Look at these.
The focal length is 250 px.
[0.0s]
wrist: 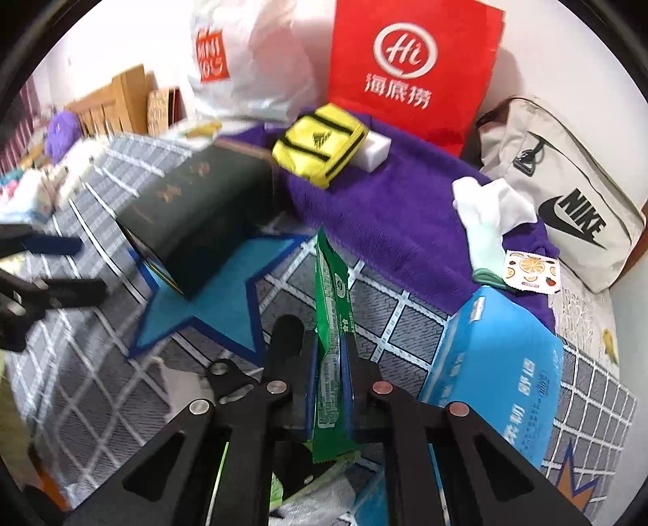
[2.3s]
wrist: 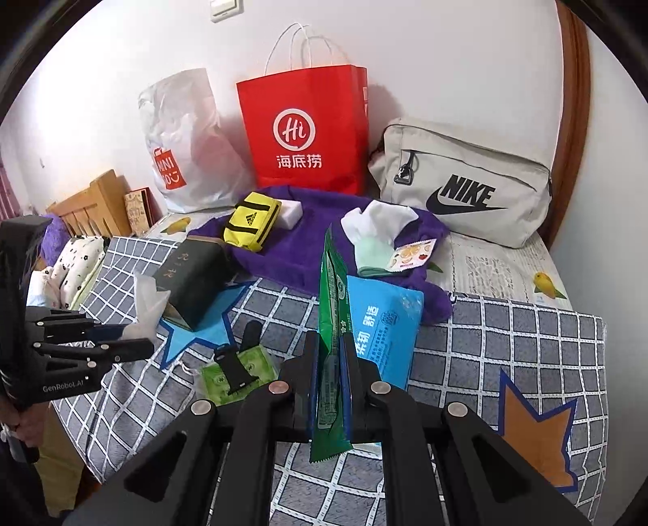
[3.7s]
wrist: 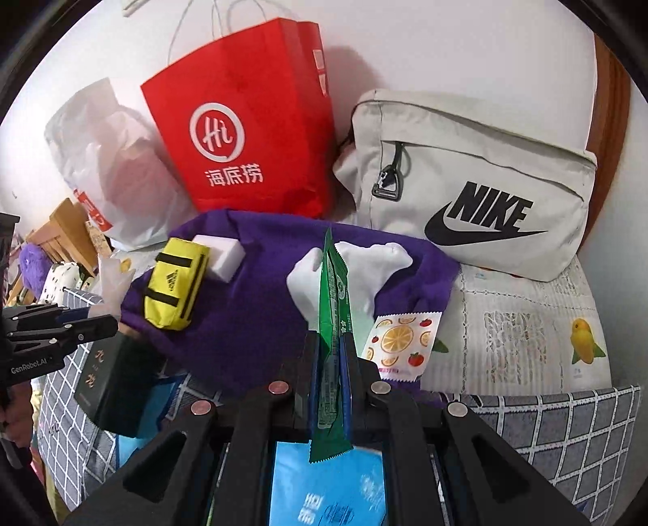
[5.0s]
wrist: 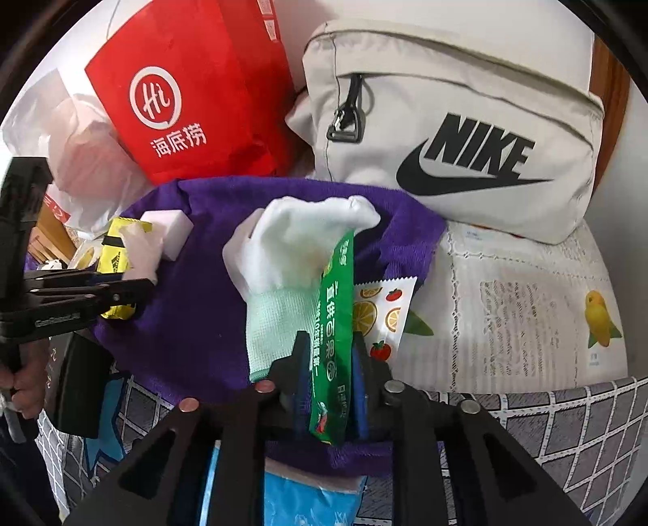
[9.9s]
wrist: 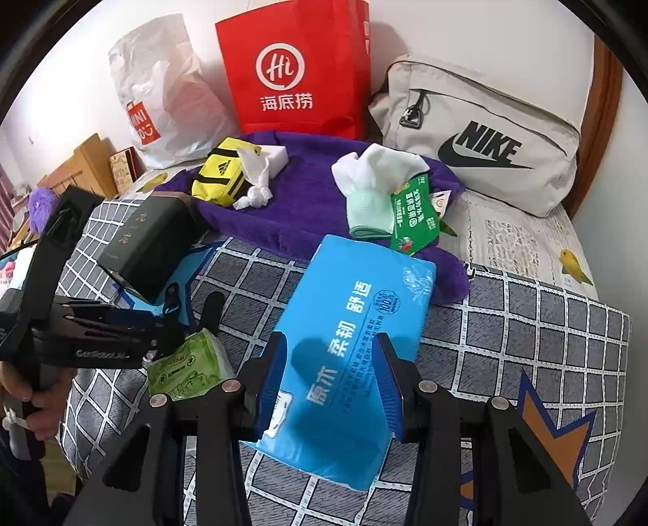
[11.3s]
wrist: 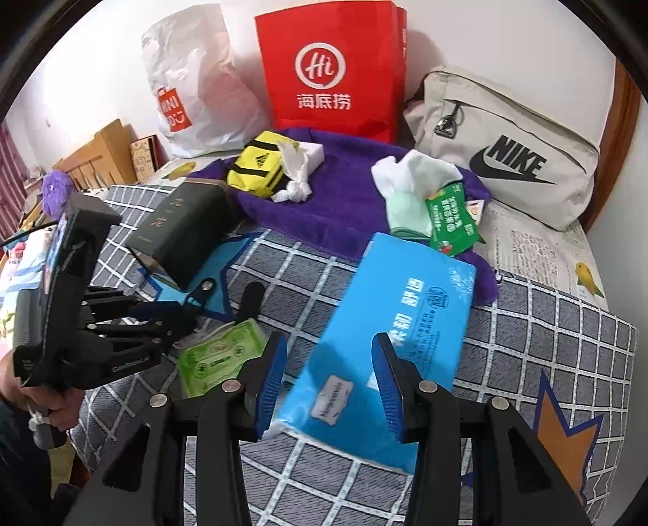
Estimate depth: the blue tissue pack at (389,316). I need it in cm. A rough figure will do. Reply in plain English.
From the viewpoint of this photo, the blue tissue pack at (389,316) is 15 centimetres away.

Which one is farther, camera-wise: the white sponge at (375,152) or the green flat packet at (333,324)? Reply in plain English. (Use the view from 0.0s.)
As for the white sponge at (375,152) and the green flat packet at (333,324), the farther away is the white sponge.

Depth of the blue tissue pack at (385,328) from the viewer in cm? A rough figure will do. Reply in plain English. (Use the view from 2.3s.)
The range from the camera to the blue tissue pack at (385,328) is 21 centimetres.

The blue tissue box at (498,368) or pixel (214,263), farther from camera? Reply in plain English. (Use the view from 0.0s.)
Of the pair the blue tissue box at (498,368) and pixel (214,263), the one farther out is pixel (214,263).

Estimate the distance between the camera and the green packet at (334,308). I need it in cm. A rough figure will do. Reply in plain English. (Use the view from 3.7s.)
The green packet at (334,308) appears at a camera distance of 12 centimetres.

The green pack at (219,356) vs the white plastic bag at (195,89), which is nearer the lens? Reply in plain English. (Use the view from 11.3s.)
Of the green pack at (219,356) and the white plastic bag at (195,89), the camera is closer to the green pack.

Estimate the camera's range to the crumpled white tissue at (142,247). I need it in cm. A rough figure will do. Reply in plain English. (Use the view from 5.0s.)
The distance from the camera to the crumpled white tissue at (142,247) comes out to 19 centimetres.

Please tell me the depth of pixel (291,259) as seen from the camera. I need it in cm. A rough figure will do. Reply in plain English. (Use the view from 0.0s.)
Judging by eye, pixel (291,259) is 20 centimetres from the camera.

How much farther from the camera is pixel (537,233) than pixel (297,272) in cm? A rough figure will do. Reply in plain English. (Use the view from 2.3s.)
From the viewpoint, pixel (537,233) is farther than pixel (297,272) by approximately 9 centimetres.

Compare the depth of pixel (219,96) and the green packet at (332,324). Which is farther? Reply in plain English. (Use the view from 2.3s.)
Of pixel (219,96) and the green packet at (332,324), the one with the larger depth is pixel (219,96).

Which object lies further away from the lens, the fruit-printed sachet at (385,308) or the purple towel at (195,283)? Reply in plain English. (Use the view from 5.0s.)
Of the fruit-printed sachet at (385,308) and the purple towel at (195,283), the more remote from the camera is the purple towel.

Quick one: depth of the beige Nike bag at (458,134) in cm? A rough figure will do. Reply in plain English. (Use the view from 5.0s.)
The distance from the camera to the beige Nike bag at (458,134) is 15 centimetres.

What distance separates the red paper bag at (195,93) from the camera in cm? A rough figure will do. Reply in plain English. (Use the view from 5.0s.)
From the lens, the red paper bag at (195,93) is about 17 centimetres away.

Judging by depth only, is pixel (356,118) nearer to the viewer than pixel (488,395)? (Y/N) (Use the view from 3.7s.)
N

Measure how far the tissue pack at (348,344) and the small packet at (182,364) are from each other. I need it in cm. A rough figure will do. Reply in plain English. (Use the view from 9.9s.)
A string stretched from the tissue pack at (348,344) to the small packet at (182,364) would measure 13 centimetres.

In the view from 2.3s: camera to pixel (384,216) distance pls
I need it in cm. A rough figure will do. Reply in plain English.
The picture puts pixel (384,216) at a depth of 36 centimetres.

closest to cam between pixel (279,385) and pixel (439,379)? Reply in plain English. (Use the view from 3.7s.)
Of pixel (279,385) and pixel (439,379), the camera is closer to pixel (279,385).

